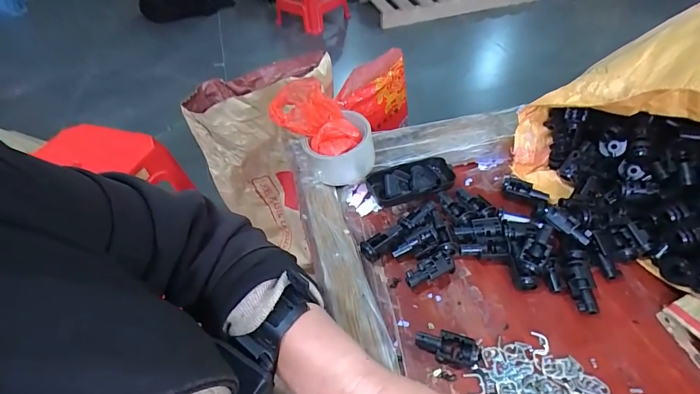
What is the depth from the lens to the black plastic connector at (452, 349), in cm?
33.7
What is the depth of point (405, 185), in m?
0.459
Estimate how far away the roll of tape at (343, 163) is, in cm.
47.4
